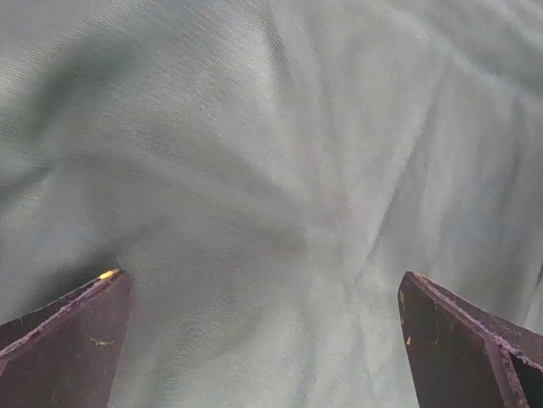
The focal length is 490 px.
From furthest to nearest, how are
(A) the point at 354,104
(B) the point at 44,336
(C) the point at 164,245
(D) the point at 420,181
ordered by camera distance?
(D) the point at 420,181
(A) the point at 354,104
(C) the point at 164,245
(B) the point at 44,336

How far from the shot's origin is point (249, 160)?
167 millimetres

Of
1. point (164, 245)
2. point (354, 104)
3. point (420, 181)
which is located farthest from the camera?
point (420, 181)

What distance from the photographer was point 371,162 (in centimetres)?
19.2

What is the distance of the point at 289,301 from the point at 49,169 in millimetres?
95

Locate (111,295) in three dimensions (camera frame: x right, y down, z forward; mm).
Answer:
(-44, 25, 132)

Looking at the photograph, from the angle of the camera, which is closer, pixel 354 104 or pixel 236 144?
pixel 236 144

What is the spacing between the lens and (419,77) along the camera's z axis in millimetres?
198

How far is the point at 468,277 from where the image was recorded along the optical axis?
0.230 m

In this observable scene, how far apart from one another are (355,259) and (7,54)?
138 millimetres

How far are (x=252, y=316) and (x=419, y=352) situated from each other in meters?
0.066

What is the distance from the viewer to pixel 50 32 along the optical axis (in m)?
0.133

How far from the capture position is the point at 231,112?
0.162 meters

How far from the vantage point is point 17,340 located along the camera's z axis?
0.089m

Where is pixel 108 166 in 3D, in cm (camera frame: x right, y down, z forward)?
(-4.9, -1.1, 14.5)

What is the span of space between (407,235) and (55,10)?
0.153 metres

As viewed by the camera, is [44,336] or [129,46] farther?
[129,46]

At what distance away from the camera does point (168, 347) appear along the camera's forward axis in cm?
16.2

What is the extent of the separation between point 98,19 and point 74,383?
0.098 m

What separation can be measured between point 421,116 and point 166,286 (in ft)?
0.402

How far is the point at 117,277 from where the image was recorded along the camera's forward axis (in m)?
0.140

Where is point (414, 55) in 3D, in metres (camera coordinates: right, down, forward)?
(0.057, -0.058, 0.195)

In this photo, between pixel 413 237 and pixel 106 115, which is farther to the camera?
pixel 413 237
